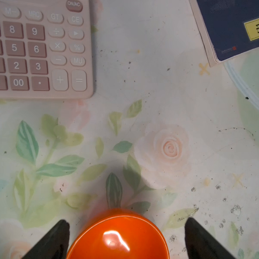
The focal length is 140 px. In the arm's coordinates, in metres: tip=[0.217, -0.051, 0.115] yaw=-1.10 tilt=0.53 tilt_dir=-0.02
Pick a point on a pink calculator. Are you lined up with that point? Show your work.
Pink calculator: pixel (33, 49)
Going straight down, the gripper lands at: (106, 175)
Error right in the picture ≈ -0.078 m
Error up in the picture ≈ 0.140 m
Picture right, in the arm's axes = (cos(yaw), sin(yaw)) = (cos(-1.10), sin(-1.10)) = (0.454, -0.891)
Picture up, in the arm's axes = (-sin(yaw), cos(yaw)) = (0.891, 0.454)
Move = error right × picture right + error up × picture up = -0.078 × (0.454, -0.891) + 0.140 × (0.891, 0.454) = (0.089, 0.133) m
New position = tip + move = (0.217, -0.051) + (0.089, 0.133) = (0.306, 0.082) m
Length of the move = √(0.089² + 0.133²) = 0.160 m
Lined up (within 0.02 m)? 0.160 ≥ 0.02, so no
